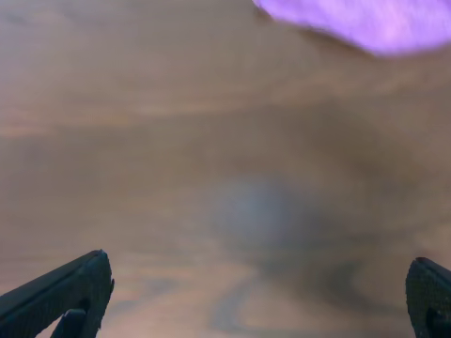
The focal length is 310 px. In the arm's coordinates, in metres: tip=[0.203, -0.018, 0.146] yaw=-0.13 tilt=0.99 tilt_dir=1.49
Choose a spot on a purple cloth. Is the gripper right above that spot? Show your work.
Purple cloth: pixel (394, 27)
Going straight down, the gripper lands at: (273, 325)
Offset right in the picture ~ 0.157 m
Offset up in the picture ~ 0.326 m
Picture right, in the arm's axes = (cos(yaw), sin(yaw)) = (cos(-0.13), sin(-0.13)) = (0.992, -0.130)
Picture up, in the arm's axes = (-sin(yaw), cos(yaw)) = (0.130, 0.992)
Move = offset right * picture right + offset up * picture up = 0.157 * (0.992, -0.130) + 0.326 * (0.130, 0.992) = (0.198, 0.303) m
New position = tip + move = (0.203, -0.018) + (0.198, 0.303) = (0.401, 0.285) m
Length of the move = sqrt(0.198**2 + 0.303**2) = 0.362 m
Lined up (within 0.02 m)? 0.362 >= 0.02, so no
